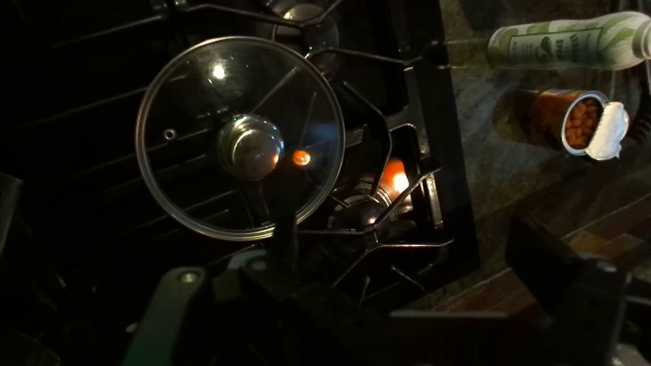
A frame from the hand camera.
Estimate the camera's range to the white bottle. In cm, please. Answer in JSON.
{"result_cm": 40.5}
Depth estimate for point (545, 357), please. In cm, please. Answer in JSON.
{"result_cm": 7.2}
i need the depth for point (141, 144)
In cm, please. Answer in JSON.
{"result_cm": 33.2}
